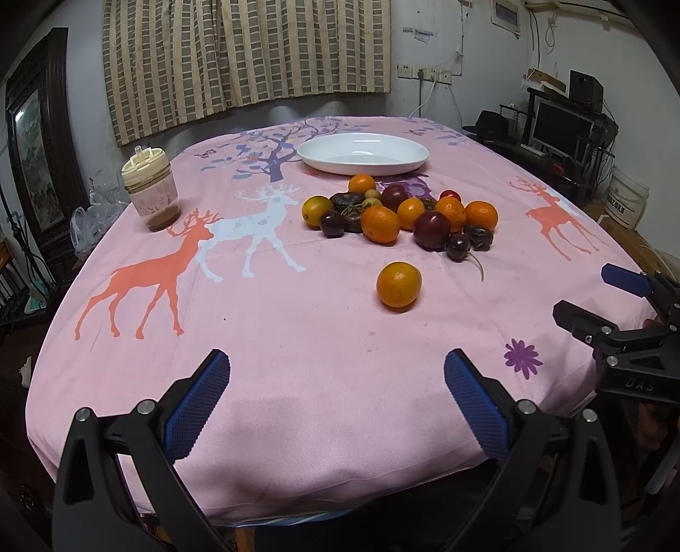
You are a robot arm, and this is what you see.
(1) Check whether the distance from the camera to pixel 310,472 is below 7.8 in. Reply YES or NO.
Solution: YES
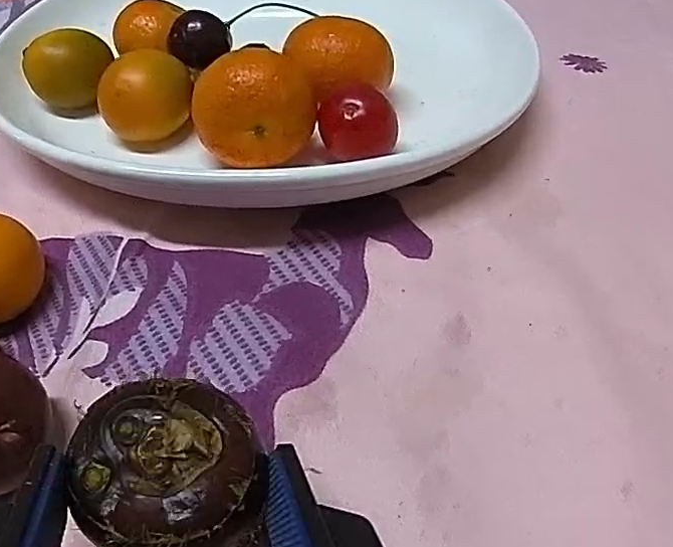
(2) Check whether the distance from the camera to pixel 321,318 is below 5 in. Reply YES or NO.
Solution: NO
